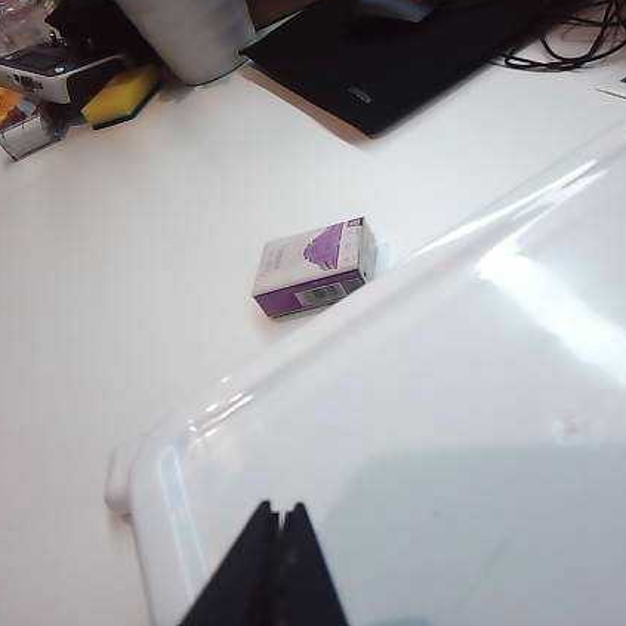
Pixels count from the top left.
<question>In this image, is the purple box at (311, 270) less than 50 centimeters from the tips of the fingers? Reply YES or NO.</question>
<answer>YES</answer>
